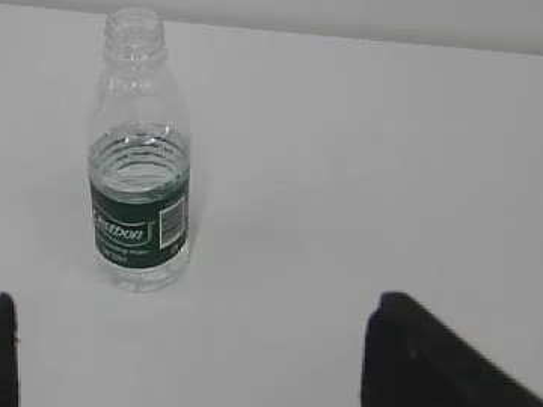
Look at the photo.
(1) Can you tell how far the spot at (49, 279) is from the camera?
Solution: 45.4 cm
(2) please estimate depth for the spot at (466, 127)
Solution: 60.7 cm
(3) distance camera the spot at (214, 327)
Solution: 44.1 cm
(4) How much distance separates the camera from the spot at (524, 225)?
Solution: 52.9 cm
